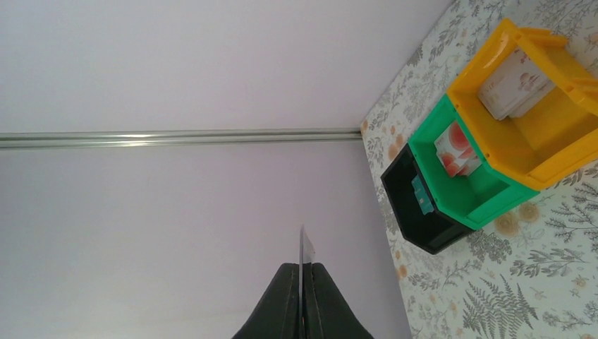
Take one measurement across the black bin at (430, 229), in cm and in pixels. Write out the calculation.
Real span ~ 18.3 cm
Opposite edges: (388, 167), (447, 246)
Span in pixels = sqrt((447 - 388)**2 + (246 - 167)**2) = 99 px
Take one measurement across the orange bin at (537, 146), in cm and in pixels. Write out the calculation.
Real span ~ 18.7 cm
Opposite edges: (491, 35), (572, 171)
Span in pixels = sqrt((572 - 491)**2 + (171 - 35)**2) = 158 px
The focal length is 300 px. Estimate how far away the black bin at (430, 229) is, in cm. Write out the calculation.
Distance = focal length * real span / span in pixels = 300 * 18.3 / 99 = 55.5 cm
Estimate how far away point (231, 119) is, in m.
0.78
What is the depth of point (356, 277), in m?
0.77
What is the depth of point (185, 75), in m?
0.62
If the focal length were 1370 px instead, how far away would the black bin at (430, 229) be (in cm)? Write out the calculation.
Distance = focal length * real span / span in pixels = 1370 * 18.3 / 99 = 253.2 cm
